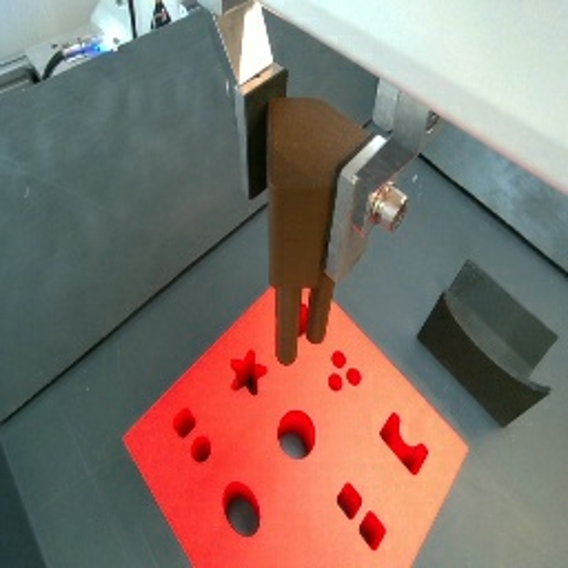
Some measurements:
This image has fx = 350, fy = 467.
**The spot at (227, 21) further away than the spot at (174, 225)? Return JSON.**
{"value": false}

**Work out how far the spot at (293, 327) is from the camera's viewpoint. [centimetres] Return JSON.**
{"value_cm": 15.3}

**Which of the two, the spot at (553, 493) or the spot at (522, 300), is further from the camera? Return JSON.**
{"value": "spot at (522, 300)"}

